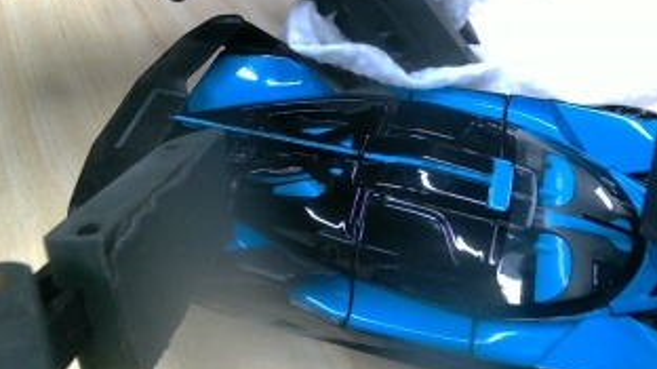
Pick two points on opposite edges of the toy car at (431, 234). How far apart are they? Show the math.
True size ≈ 5.9 cm
Opposite edges: (407, 343), (464, 92)
Apparent size = √((464 − 407)² + (343 − 92)²) = 257 px
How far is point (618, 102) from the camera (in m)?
0.12
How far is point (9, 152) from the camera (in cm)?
14.0
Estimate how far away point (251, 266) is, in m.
0.09
